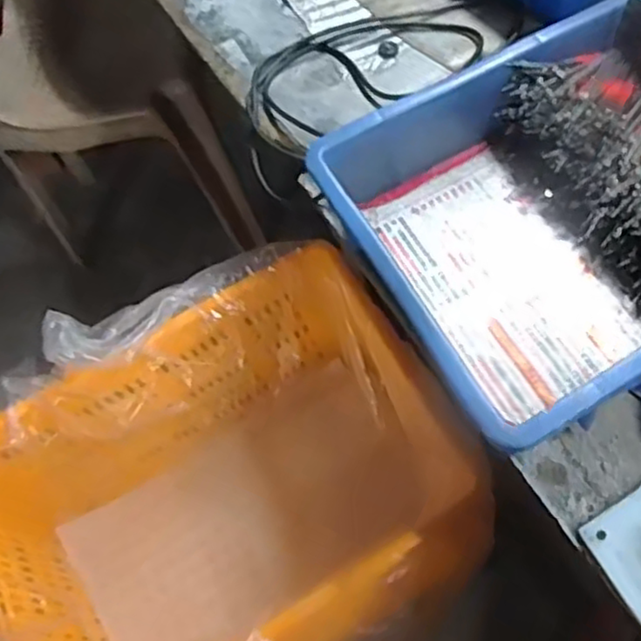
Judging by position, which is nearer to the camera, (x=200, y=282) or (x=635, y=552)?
(x=635, y=552)

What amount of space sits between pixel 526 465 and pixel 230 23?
570 millimetres

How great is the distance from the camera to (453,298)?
52.3cm

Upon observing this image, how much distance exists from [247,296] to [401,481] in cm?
29.8

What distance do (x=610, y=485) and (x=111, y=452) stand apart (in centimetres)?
67.2

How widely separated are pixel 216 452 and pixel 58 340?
28.6 cm

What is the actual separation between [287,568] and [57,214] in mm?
1068

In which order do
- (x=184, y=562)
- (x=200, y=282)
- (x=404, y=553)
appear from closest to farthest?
(x=404, y=553) → (x=200, y=282) → (x=184, y=562)

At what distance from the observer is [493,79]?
1.797 feet

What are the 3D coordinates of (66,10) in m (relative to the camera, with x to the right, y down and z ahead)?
(-0.422, -0.529, 1.297)

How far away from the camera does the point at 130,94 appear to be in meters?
1.146

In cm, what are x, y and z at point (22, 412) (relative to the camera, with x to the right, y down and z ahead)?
(-29.5, 9.6, 74.9)

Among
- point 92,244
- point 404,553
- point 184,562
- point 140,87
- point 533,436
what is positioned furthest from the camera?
point 92,244

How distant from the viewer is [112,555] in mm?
902

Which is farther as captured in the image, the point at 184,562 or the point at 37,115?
the point at 37,115

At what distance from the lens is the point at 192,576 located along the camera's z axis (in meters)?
0.855

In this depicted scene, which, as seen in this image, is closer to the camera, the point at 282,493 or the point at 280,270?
the point at 280,270

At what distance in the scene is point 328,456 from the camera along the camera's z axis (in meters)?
0.877

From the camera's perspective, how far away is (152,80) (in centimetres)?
114.8

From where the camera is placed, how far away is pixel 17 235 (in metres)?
1.531

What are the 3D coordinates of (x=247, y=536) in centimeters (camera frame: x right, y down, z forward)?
(-8.7, 27.3, 86.2)

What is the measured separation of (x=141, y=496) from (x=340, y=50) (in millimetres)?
595

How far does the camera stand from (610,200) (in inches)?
18.91
